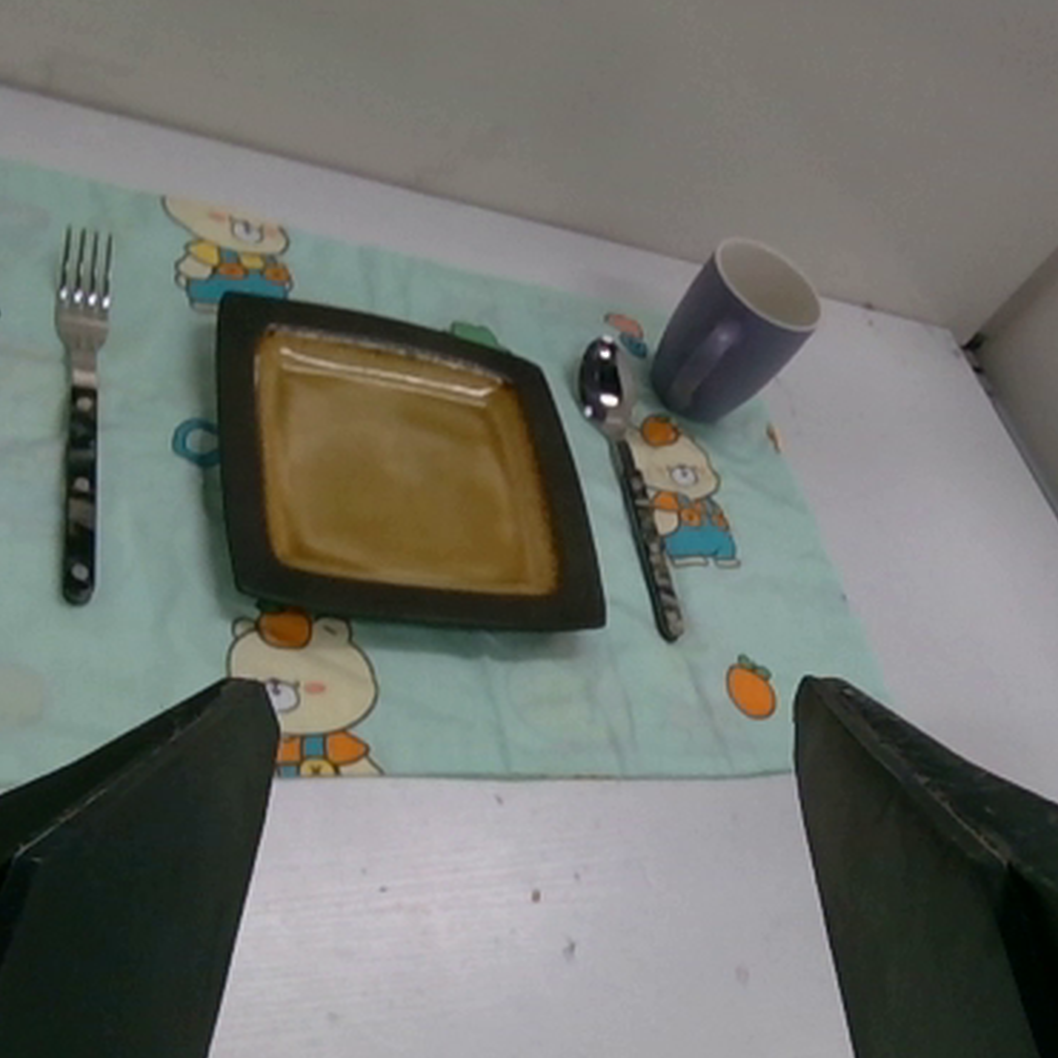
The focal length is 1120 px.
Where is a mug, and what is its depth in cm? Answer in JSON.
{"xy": [744, 318], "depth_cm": 67.2}
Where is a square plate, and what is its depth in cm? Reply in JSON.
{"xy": [401, 487], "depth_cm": 58.5}
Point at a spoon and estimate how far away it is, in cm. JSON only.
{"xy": [599, 381], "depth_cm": 69.7}
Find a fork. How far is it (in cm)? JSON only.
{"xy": [84, 295], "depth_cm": 56.2}
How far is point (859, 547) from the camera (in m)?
0.76
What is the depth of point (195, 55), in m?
0.64
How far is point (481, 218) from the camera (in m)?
0.77
